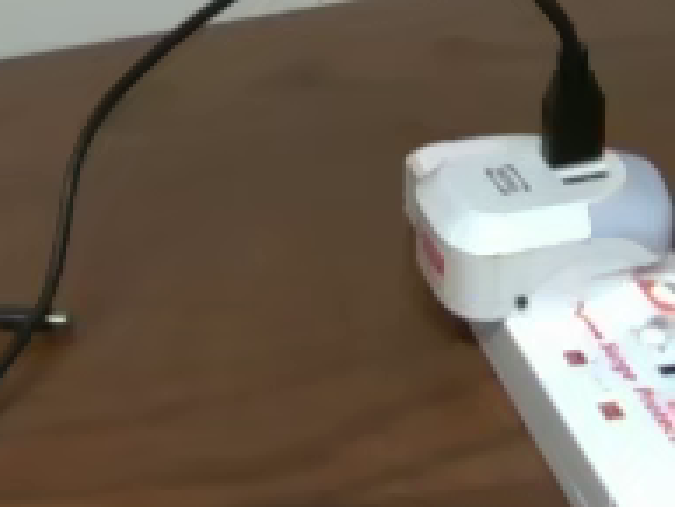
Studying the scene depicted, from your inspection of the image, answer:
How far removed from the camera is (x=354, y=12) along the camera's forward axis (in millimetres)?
604

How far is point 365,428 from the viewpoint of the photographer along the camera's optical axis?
352 millimetres

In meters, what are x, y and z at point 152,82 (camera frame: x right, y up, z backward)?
(-0.092, 0.085, -0.553)

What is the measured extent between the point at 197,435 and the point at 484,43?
0.944ft

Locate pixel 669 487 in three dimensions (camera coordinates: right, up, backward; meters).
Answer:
(0.077, -0.056, -0.300)

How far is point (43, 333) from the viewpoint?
1.294ft

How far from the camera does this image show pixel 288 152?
1.608ft

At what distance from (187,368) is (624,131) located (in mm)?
215

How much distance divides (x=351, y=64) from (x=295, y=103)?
0.043m

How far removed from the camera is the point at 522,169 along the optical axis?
361 mm

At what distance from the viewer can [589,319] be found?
0.347m

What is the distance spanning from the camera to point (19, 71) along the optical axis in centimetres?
57.5

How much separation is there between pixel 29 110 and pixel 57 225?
11.7cm

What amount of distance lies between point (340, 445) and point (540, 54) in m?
0.268

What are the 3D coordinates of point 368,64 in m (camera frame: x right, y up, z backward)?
(0.012, 0.090, -0.552)

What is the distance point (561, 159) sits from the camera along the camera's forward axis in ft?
1.171

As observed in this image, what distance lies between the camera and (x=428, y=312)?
0.396 meters
